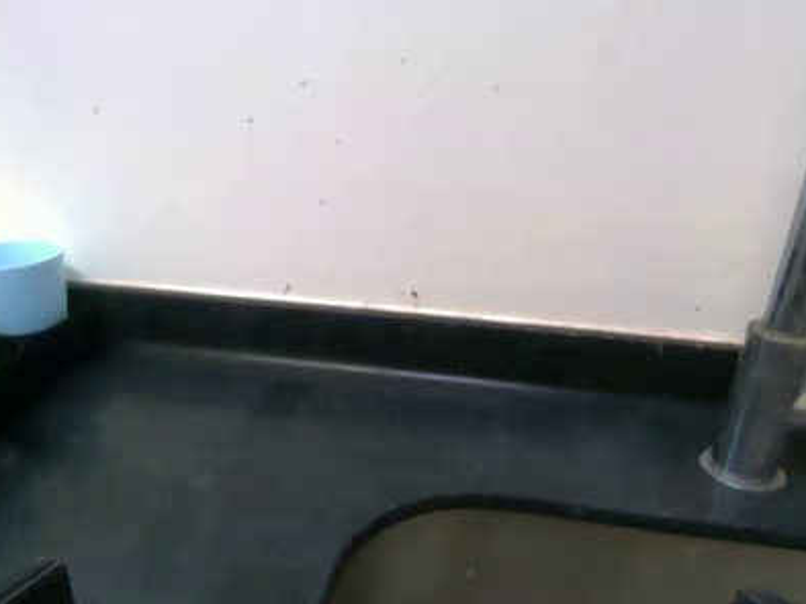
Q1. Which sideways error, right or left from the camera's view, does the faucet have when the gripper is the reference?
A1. Right.

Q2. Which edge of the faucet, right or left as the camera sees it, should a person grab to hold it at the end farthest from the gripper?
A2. Right.

